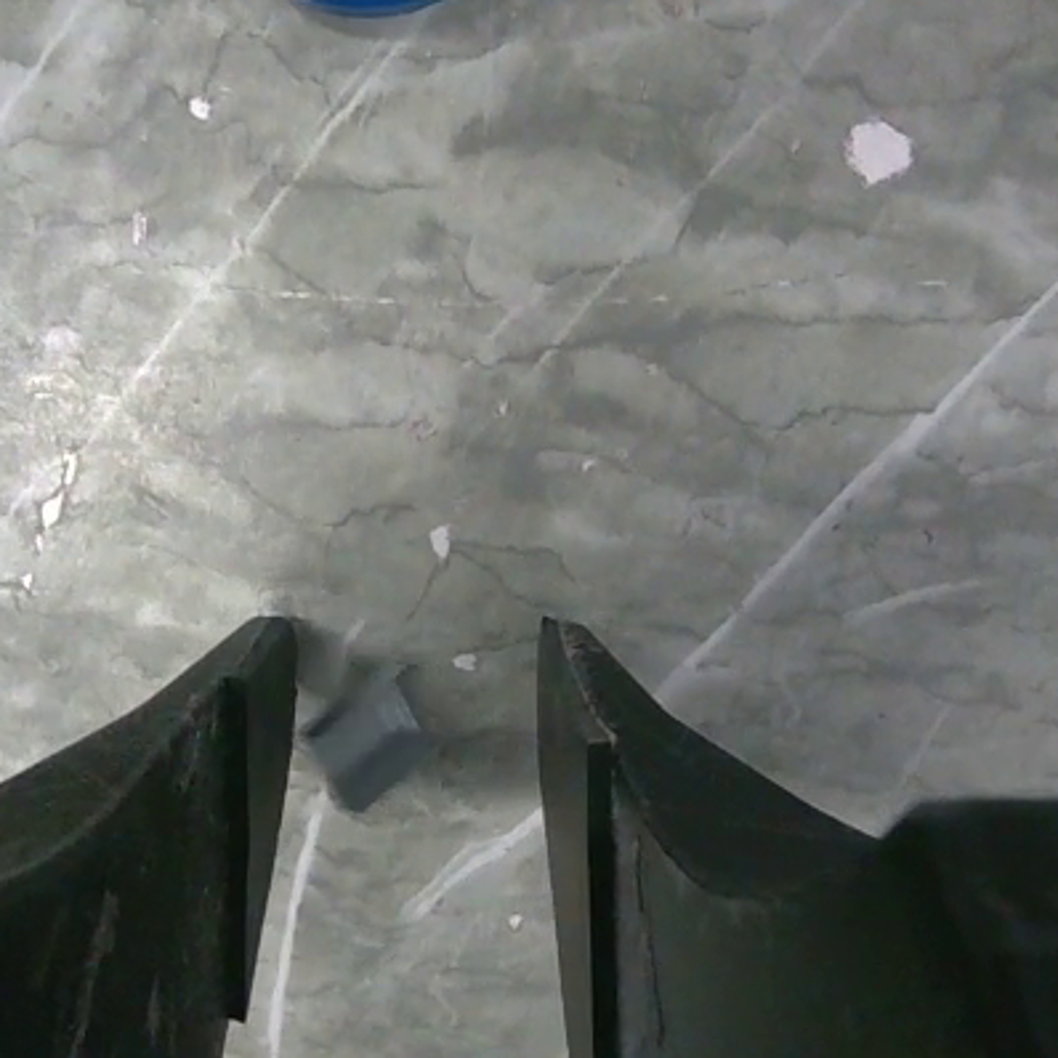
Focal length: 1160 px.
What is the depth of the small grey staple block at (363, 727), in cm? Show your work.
True span ≈ 1.4 cm
Endpoints: (340, 698), (403, 777)
Span in the image = √((403 − 340)² + (777 − 698)²) = 101 px
Distance from the camera = focal length × true span / span in the image = 1160 × 1.4 / 101 = 16.1 cm
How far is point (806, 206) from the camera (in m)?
0.132
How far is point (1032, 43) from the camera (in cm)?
12.5
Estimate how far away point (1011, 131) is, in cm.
12.8
